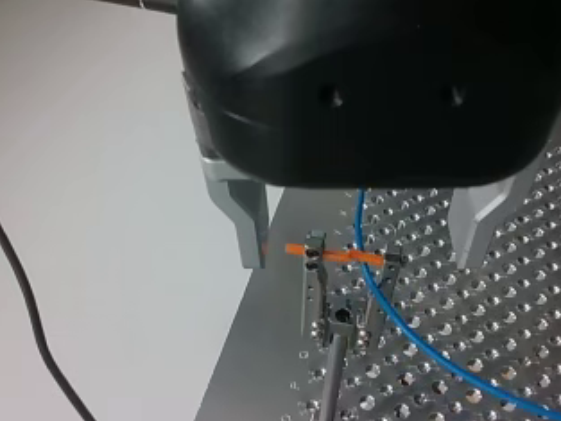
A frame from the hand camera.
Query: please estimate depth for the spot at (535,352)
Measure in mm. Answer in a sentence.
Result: The distance between the camera and the spot at (535,352) comes out to 331 mm.
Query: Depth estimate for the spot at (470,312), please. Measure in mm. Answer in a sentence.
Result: The spot at (470,312) has a depth from the camera of 347 mm.
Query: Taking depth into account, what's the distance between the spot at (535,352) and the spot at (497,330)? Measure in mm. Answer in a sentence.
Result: The vector from the spot at (535,352) to the spot at (497,330) has a length of 26 mm.
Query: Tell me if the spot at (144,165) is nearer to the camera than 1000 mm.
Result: yes
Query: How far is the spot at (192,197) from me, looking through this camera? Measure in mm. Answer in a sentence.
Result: The spot at (192,197) lies at roughly 444 mm from the camera.
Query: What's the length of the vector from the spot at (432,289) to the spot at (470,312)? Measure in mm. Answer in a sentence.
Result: Between the spot at (432,289) and the spot at (470,312), the distance is 30 mm.
